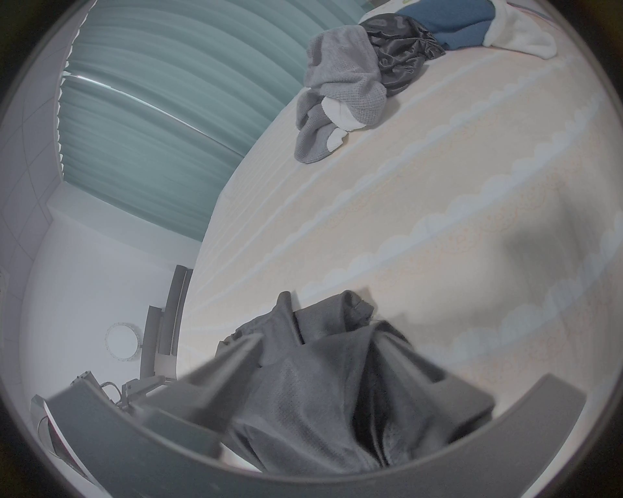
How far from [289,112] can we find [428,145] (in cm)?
74.8

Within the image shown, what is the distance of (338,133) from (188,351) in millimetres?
822

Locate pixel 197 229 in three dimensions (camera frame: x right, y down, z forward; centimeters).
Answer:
(-162.4, -29.1, 211.5)

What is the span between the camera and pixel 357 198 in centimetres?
15.9

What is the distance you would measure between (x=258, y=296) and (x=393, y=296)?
7.32 inches

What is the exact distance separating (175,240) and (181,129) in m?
1.640

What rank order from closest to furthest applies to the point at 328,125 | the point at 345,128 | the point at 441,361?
the point at 441,361
the point at 345,128
the point at 328,125

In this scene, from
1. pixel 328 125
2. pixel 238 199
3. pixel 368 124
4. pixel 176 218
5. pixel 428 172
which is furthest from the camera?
pixel 176 218

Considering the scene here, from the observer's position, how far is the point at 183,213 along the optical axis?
1.838 m

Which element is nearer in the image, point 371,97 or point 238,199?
point 371,97

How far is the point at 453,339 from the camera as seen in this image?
0.227ft

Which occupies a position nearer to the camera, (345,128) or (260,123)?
(345,128)

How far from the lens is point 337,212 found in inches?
6.82

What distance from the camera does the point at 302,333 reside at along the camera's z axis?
0.138m

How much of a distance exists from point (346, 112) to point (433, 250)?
0.683 feet

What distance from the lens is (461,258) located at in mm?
80

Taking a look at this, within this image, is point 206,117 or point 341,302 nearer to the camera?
point 341,302

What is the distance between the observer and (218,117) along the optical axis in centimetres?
103.3

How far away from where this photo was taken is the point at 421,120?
5.02 inches

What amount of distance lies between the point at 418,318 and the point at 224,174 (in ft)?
6.167

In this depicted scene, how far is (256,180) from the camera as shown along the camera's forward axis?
1.582 feet

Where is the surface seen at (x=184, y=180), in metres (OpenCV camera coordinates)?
(-1.363, -0.736, 1.461)

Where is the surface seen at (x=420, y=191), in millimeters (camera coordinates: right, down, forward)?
(85, -45, 113)
